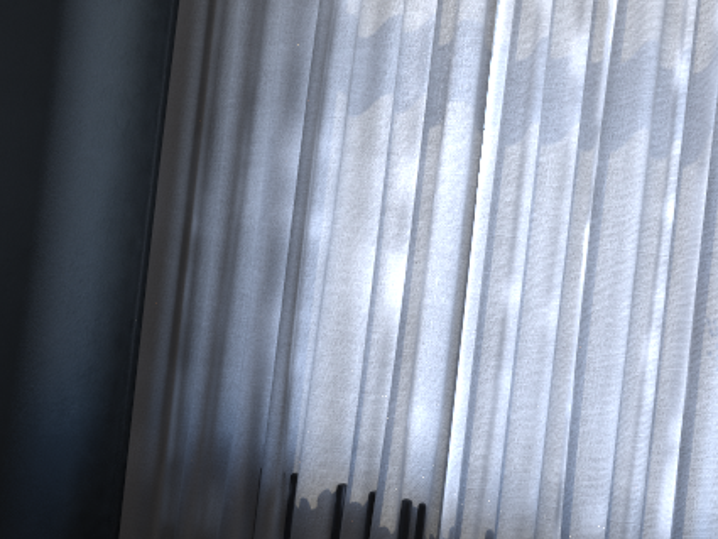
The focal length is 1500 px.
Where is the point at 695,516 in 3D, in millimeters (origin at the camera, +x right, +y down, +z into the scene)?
(683, 501, 3027)

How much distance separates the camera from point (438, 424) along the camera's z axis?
343 cm

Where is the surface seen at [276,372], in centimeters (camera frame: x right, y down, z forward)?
(-20, 25, 367)

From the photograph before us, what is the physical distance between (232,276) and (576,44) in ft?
3.61

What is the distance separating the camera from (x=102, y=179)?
4.01 m

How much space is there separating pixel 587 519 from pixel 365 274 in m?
0.81

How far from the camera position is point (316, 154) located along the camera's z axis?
144 inches

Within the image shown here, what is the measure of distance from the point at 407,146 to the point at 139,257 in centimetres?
100

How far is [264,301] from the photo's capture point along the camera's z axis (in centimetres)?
371

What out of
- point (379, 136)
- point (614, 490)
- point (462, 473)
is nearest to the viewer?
point (614, 490)

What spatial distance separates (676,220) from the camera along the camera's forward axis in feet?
9.95

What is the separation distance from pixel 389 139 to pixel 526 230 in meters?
0.43

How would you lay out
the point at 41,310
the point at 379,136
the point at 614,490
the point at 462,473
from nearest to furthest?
the point at 614,490
the point at 462,473
the point at 379,136
the point at 41,310

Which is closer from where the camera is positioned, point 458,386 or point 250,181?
point 458,386

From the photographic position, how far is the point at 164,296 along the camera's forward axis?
3.90 meters

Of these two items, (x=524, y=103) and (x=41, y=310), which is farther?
(x=41, y=310)

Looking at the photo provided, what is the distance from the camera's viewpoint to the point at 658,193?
10.1 ft

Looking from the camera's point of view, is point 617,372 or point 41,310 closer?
point 617,372

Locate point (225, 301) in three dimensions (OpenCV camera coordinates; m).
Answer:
(-0.33, 0.08, 3.79)

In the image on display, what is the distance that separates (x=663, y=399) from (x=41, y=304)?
5.46 ft

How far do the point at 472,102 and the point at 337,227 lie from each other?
0.45 meters

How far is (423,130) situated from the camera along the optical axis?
3.44 meters

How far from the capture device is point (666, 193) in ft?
10.2
